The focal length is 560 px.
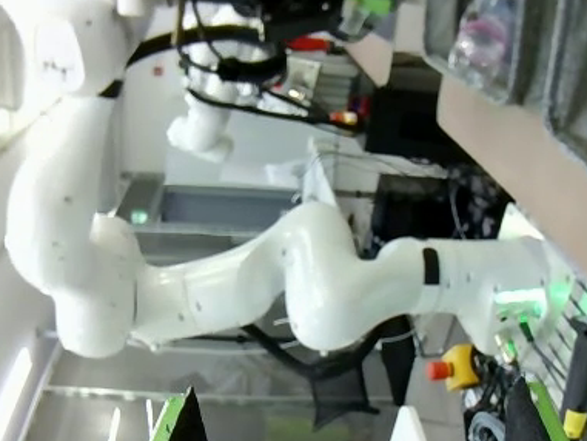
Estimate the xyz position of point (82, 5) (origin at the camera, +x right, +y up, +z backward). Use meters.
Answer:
(-0.174, 0.178, -0.424)

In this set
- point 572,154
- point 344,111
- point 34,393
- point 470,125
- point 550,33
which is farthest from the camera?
point 34,393

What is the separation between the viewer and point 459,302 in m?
0.801

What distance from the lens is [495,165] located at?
0.707 meters

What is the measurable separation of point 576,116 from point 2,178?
320.6 cm

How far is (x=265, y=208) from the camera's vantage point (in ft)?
17.355

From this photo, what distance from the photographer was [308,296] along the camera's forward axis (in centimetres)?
72.5

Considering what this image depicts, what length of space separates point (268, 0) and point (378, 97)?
1.444m

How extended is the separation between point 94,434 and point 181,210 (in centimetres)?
258.4

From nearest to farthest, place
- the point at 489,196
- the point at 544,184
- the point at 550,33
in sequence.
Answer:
the point at 550,33, the point at 544,184, the point at 489,196

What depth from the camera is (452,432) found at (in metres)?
1.139

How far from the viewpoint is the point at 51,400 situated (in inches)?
128.41

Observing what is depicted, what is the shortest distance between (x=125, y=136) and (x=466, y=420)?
5318 millimetres

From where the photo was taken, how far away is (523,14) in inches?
19.63

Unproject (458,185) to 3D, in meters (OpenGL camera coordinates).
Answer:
(0.840, 0.182, -2.821)

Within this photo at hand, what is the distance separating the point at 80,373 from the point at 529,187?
139.55 inches

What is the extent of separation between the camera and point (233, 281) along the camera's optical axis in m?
0.759

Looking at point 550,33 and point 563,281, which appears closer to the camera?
point 550,33

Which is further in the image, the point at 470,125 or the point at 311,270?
the point at 470,125

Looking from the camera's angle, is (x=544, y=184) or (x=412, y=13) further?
(x=412, y=13)

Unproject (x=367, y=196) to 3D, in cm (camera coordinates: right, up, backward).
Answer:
(40.4, 13.2, -309.7)

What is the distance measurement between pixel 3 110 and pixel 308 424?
2685 mm

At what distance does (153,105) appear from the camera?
563.4 centimetres
